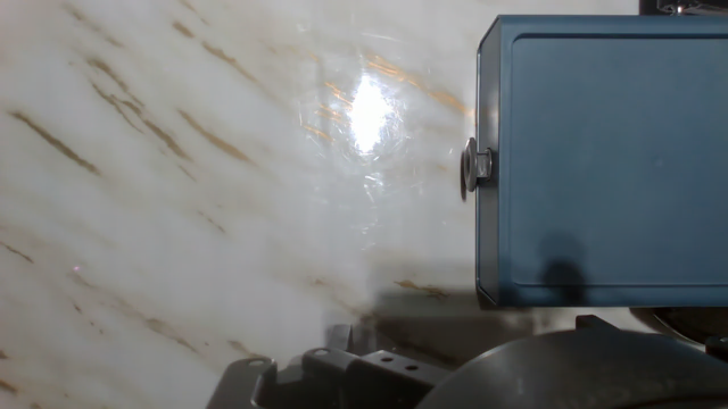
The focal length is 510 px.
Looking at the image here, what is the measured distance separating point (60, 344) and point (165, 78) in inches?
9.40

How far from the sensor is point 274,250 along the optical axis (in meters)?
0.430

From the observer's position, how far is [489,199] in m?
0.382

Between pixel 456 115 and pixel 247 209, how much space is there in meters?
0.191

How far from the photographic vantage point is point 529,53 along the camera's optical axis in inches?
13.71

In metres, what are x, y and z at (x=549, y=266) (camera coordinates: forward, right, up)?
(0.357, 0.124, -0.041)

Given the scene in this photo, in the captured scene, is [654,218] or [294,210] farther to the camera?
[294,210]

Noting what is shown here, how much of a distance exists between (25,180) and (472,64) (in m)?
0.383

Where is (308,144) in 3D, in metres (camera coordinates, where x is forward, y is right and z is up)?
(0.428, -0.052, 0.052)

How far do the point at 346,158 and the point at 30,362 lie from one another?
0.316m

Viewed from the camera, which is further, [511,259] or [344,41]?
[344,41]

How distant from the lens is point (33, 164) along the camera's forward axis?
1.406ft

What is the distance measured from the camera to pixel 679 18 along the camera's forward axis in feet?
1.142

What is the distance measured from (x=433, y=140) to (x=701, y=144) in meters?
0.189

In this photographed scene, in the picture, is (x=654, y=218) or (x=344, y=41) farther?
(x=344, y=41)

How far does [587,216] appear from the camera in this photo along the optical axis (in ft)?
1.166

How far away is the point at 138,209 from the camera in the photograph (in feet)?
1.410

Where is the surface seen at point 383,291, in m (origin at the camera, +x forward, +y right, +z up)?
(0.430, 0.011, -0.071)

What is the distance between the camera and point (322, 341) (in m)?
0.430

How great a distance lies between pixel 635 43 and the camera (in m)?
0.350

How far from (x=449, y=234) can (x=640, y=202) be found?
14.3 centimetres
